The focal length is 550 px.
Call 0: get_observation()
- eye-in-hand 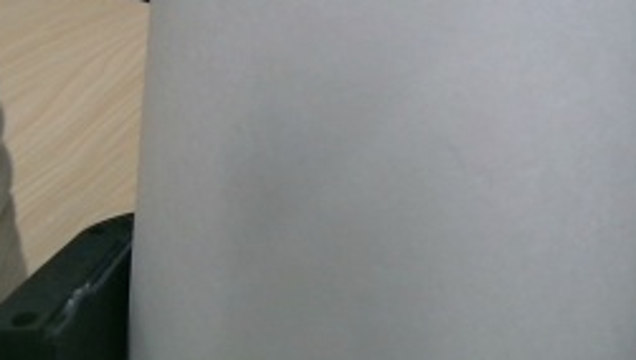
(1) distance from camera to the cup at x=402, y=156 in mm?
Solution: 55 mm.
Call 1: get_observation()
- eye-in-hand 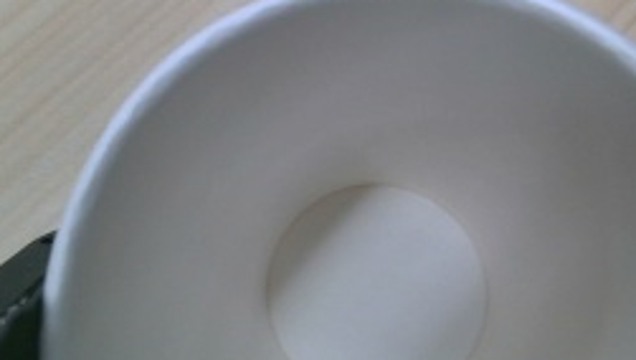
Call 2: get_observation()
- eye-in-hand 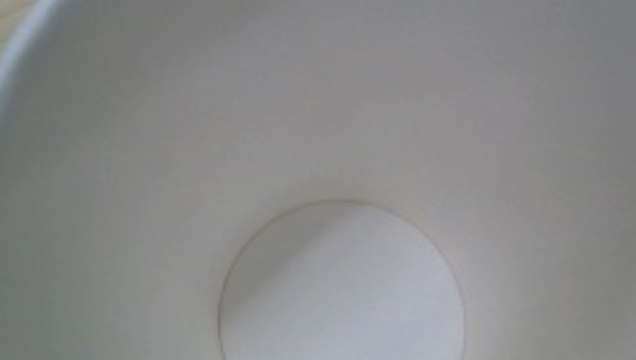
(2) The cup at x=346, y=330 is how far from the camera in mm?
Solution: Estimated at 130 mm.
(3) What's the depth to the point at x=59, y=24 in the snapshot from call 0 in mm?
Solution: About 454 mm.
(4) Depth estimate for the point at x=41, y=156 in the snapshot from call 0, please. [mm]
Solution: It's 319 mm away.
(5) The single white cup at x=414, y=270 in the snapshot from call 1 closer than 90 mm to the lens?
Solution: no
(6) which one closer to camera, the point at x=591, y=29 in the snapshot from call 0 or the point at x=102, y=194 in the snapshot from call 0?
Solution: Should be the point at x=591, y=29 in the snapshot from call 0.
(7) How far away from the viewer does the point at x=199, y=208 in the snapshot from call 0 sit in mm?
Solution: Close to 63 mm.
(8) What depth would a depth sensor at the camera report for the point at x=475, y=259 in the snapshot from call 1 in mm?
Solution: Looks like 117 mm.
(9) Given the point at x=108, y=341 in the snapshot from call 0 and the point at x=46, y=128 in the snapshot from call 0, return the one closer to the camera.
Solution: I'd say the point at x=108, y=341 in the snapshot from call 0.
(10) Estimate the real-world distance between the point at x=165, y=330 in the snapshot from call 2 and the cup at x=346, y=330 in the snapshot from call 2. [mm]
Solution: Looks like 49 mm.
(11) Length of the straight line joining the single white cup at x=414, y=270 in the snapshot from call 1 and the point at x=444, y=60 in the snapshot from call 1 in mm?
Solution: The distance is about 58 mm.
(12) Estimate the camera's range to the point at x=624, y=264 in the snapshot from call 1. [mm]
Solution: The depth is 73 mm.
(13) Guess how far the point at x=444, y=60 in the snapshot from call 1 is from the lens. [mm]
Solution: The point at x=444, y=60 in the snapshot from call 1 sits about 74 mm away.
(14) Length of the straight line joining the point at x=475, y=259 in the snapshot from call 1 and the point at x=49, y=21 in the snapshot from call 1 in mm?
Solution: Around 147 mm, point to point.
